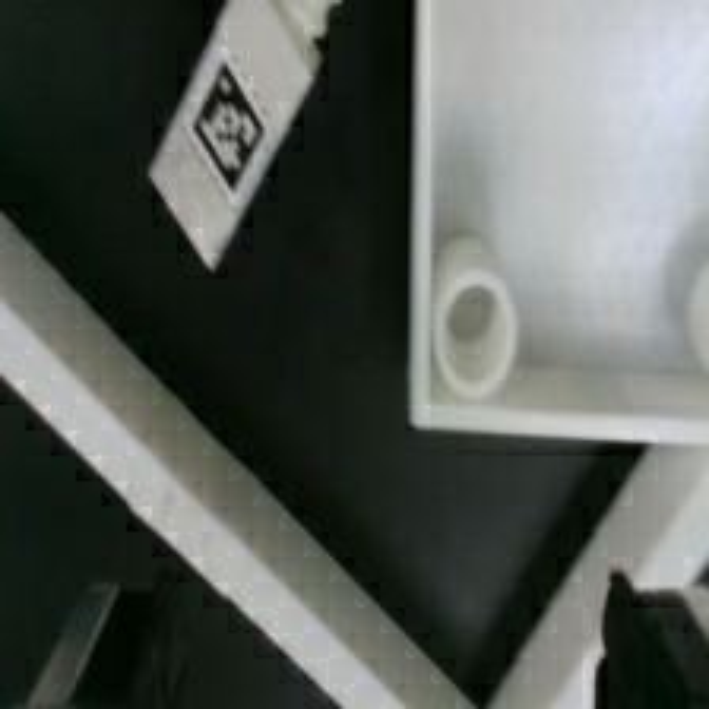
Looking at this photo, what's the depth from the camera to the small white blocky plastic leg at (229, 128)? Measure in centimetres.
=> Roughly 19.1 centimetres.
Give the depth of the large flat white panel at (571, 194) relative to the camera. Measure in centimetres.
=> Roughly 21.3 centimetres.
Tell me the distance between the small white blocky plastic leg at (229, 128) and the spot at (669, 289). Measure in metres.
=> Roughly 0.190 metres.
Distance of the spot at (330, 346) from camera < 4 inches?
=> No.
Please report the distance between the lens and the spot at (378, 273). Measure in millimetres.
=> Roughly 231 millimetres.
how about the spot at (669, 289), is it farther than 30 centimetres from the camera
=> No.
